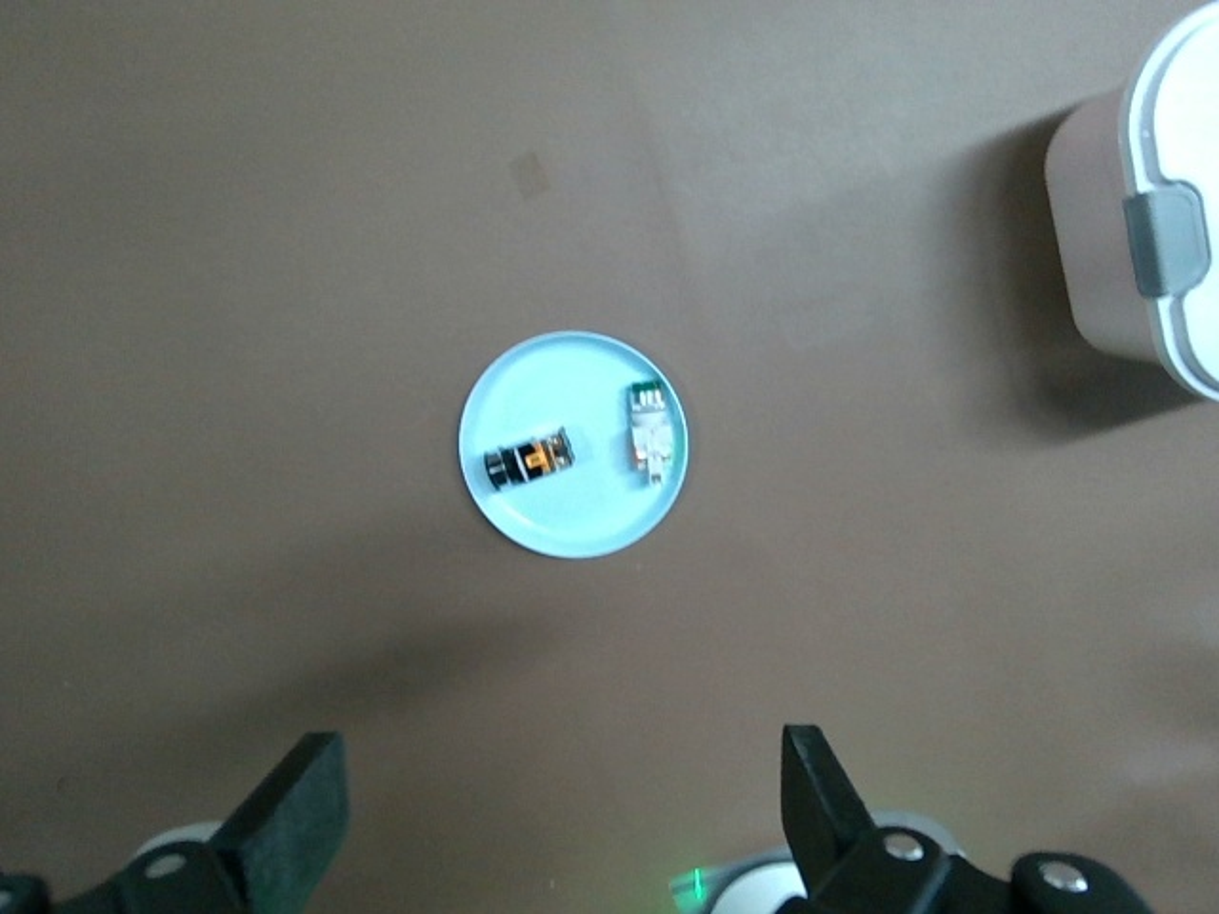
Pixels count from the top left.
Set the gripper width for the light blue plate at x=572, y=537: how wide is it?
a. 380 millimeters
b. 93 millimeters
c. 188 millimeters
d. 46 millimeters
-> c
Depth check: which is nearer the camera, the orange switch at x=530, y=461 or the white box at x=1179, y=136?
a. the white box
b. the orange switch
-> a
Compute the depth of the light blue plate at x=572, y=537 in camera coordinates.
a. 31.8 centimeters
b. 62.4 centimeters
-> b
